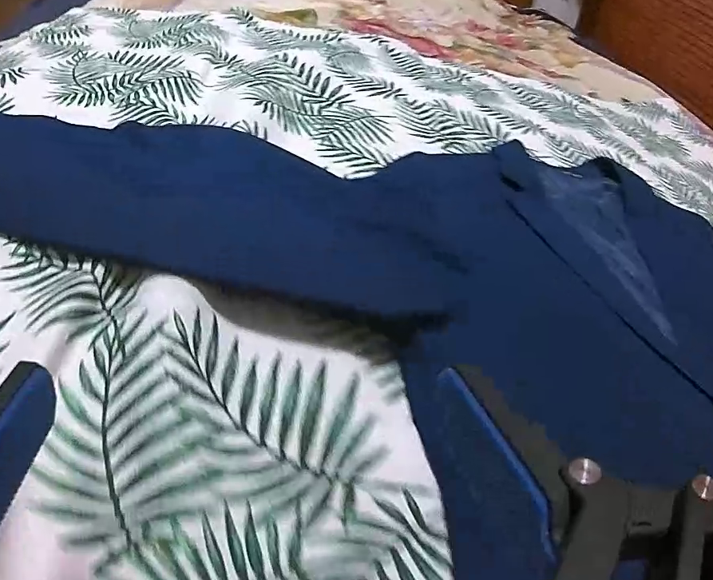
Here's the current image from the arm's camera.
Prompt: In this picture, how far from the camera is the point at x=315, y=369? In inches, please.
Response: 9.4 inches

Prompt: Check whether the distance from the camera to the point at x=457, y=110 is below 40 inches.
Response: yes

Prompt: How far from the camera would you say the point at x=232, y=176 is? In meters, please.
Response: 0.292 meters

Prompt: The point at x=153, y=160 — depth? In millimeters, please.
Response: 293 millimeters

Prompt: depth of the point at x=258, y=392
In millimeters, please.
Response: 220 millimeters

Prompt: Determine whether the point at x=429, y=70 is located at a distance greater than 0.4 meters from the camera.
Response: yes

